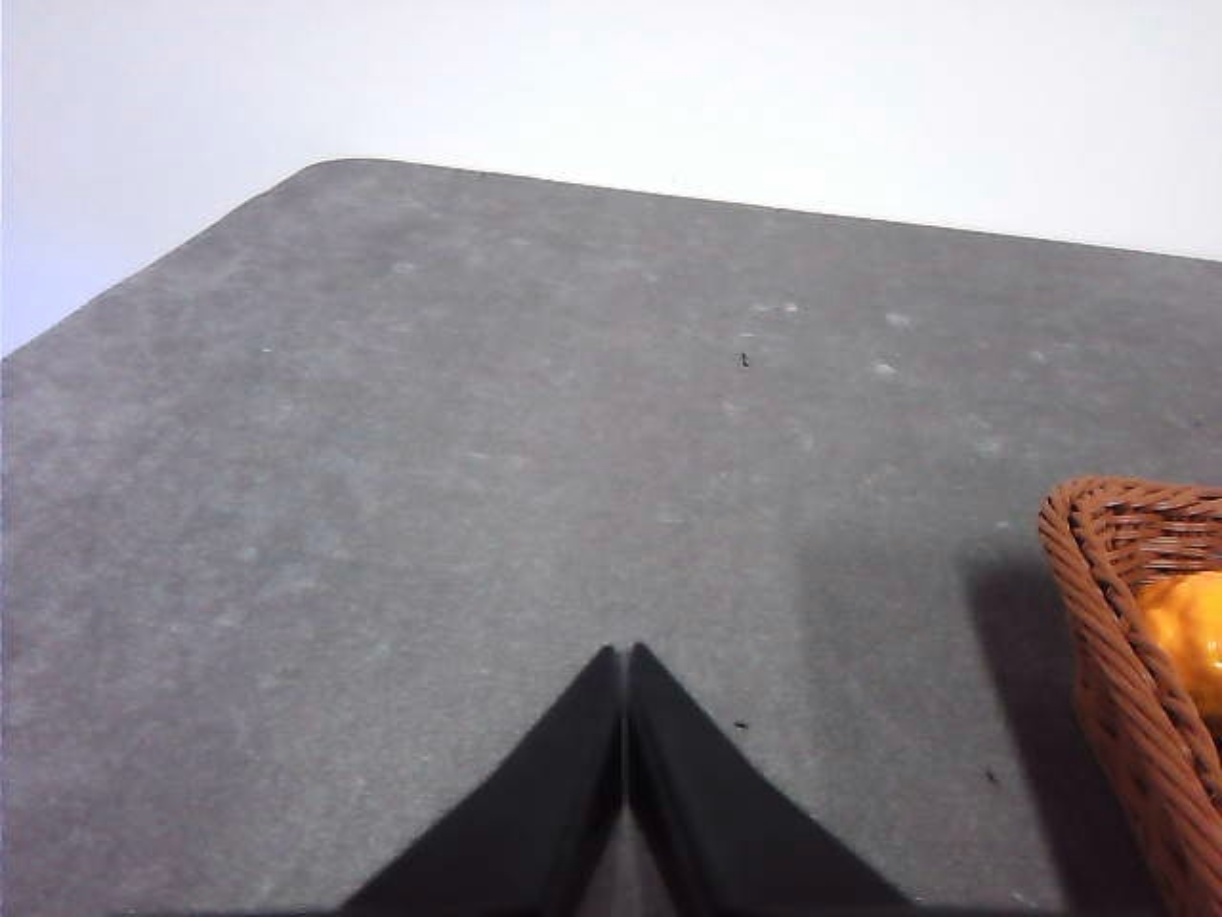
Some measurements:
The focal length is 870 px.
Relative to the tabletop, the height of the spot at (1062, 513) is 7 centimetres.
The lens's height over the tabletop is 21 centimetres.
